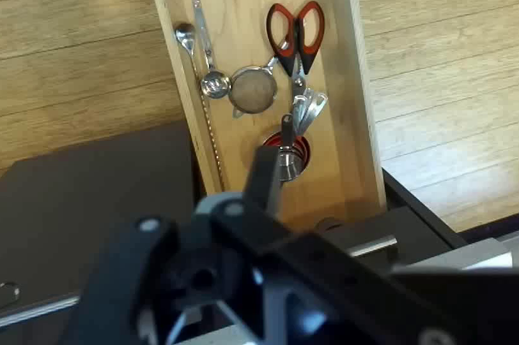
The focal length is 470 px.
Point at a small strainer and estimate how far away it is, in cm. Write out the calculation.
Location: (252, 94)
Edge pixels: (249, 65), (262, 111)
Span in the image = sqrt((262 - 249)**2 + (111 - 65)**2) = 48 px
True span ~ 7.4 cm
Depth = focal length * true span / span in the image = 470 * 7.4 / 48 = 72.5 cm
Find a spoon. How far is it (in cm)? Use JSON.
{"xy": [215, 84], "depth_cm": 70.5}
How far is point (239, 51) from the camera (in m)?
0.714
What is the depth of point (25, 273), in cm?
70.8
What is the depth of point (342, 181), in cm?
82.1
